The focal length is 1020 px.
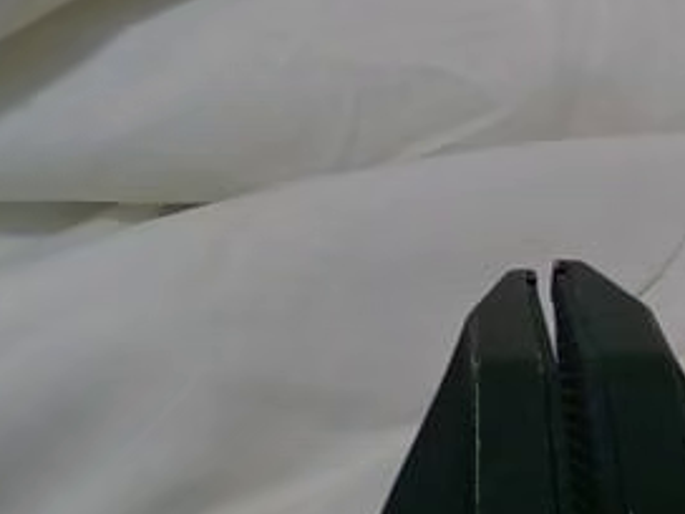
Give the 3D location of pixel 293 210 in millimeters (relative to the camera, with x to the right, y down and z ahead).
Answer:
(-9, -9, 190)

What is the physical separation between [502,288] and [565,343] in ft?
0.037

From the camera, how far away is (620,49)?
0.199 meters

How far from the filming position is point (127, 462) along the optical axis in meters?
0.164

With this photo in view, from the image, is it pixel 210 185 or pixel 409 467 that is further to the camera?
pixel 210 185

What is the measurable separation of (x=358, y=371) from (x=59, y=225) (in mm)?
95

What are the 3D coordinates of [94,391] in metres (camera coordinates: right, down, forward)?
(-0.040, 0.021, 0.171)

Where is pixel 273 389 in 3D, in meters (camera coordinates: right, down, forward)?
(-0.011, 0.021, 0.168)

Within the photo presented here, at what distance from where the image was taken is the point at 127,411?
0.552 feet

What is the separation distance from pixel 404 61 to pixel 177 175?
0.168 feet

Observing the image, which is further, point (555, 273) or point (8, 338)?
point (8, 338)

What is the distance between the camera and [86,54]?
0.681 ft

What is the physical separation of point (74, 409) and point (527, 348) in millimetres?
103

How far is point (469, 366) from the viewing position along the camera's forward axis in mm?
85

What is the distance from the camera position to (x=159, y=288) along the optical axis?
18.2 cm

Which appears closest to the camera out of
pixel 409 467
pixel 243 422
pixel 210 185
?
pixel 409 467

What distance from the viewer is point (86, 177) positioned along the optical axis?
21.3 cm

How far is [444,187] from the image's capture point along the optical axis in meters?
0.190

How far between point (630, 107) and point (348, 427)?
8.8cm

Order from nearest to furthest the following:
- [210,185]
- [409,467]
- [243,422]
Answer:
[409,467] → [243,422] → [210,185]

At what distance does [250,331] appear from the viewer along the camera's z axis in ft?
0.574

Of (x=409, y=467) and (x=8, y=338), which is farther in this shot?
(x=8, y=338)
